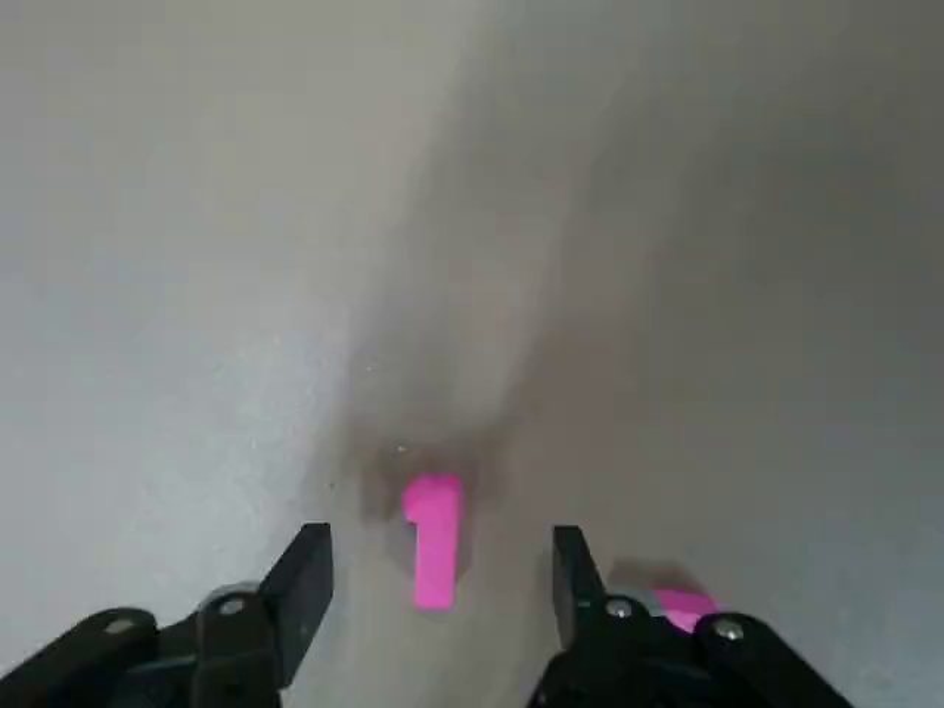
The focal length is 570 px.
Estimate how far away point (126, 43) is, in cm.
15.8
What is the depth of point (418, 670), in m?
0.180
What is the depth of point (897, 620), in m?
0.174
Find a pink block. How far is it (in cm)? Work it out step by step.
Pixel: (434, 494)
Edge pixels: (432, 475), (432, 608)
Span in the image = 608 - 475 = 133 px
Real span ≈ 3.8 cm
Distance from the camera = focal length × real span / span in the image = 570 × 3.8 / 133 = 16.3 cm
